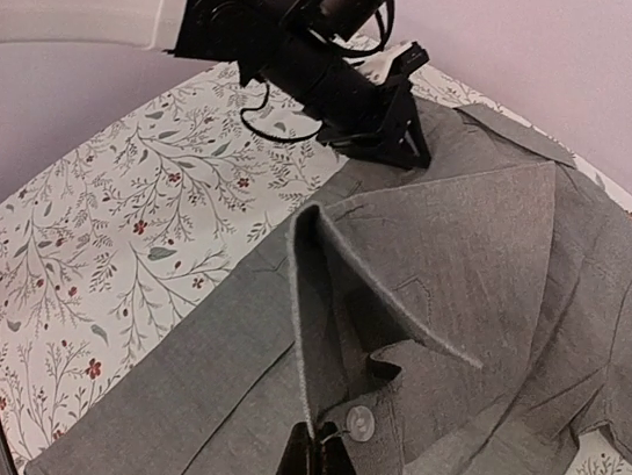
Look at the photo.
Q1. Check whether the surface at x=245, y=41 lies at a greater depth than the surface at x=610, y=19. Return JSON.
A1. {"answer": false}

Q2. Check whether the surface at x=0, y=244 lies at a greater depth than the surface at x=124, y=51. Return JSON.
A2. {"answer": false}

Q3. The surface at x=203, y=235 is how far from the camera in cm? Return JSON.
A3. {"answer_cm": 39.3}

